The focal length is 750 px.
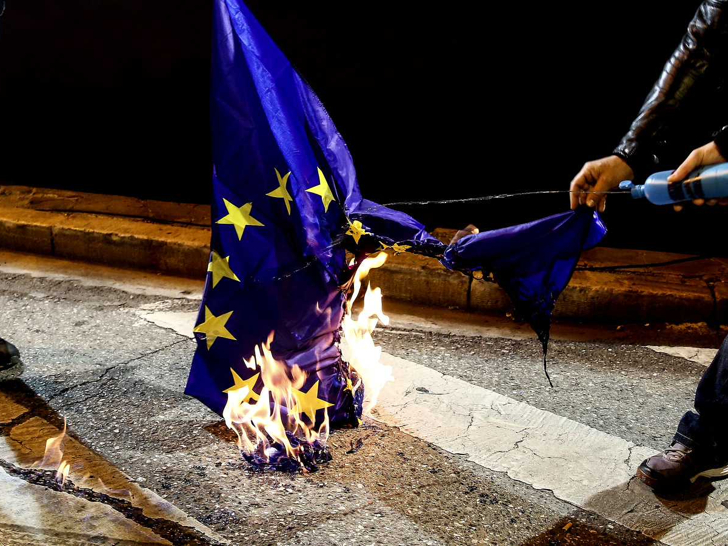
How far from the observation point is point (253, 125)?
2547 mm

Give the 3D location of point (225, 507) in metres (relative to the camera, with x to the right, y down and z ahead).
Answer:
(-0.45, 0.76, 2.43)

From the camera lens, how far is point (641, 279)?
452 centimetres

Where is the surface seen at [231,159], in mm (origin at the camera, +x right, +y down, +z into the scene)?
(-456, -393, 2578)

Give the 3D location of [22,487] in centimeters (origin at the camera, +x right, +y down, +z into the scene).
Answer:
(-115, 72, 249)

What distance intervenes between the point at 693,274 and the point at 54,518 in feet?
12.7

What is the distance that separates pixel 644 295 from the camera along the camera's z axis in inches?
170

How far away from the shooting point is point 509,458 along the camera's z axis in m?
2.80

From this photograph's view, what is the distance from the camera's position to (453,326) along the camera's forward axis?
421 centimetres

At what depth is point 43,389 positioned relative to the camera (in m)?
3.21

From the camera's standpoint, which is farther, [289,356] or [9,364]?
[9,364]

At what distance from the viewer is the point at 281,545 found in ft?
7.39

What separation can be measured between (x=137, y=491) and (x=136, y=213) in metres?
3.47

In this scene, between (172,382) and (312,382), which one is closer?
(312,382)

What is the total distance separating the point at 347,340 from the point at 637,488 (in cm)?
118

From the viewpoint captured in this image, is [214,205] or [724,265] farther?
[724,265]

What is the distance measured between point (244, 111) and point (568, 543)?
174 cm

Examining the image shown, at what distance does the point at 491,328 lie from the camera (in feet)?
13.8

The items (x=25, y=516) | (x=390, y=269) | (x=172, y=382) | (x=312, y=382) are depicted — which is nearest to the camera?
(x=25, y=516)

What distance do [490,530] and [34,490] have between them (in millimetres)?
1507

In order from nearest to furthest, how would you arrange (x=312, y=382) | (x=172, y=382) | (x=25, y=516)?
(x=25, y=516)
(x=312, y=382)
(x=172, y=382)

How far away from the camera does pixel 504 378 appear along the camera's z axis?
3.51 meters

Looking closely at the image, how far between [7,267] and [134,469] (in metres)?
2.92
